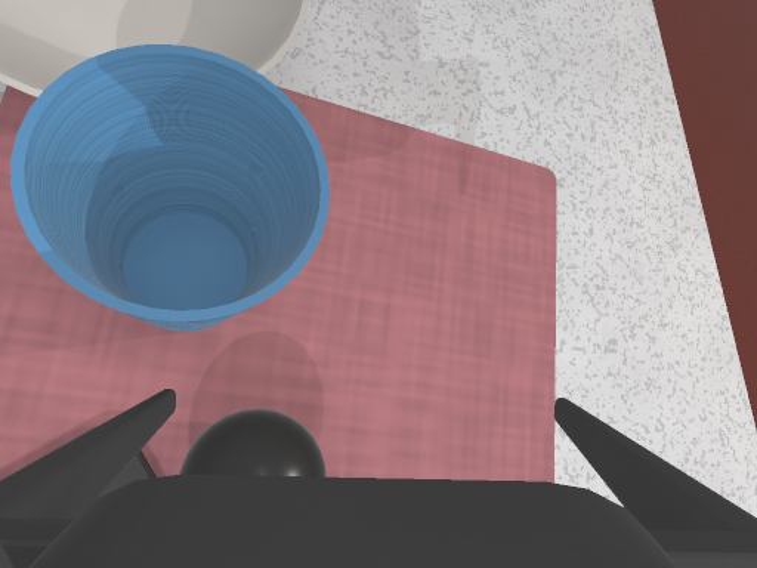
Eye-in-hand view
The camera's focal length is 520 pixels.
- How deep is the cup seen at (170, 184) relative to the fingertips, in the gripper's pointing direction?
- approx. 7.9 centimeters
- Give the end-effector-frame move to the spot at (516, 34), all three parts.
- right: 10.0 centimeters, then up: 17.2 centimeters, then forward: 22.6 centimeters
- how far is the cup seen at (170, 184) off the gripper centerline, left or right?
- left: 8.3 centimeters
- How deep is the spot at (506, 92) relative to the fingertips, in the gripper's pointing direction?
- approx. 20.4 centimeters
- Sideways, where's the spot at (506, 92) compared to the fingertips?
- right: 8.9 centimeters
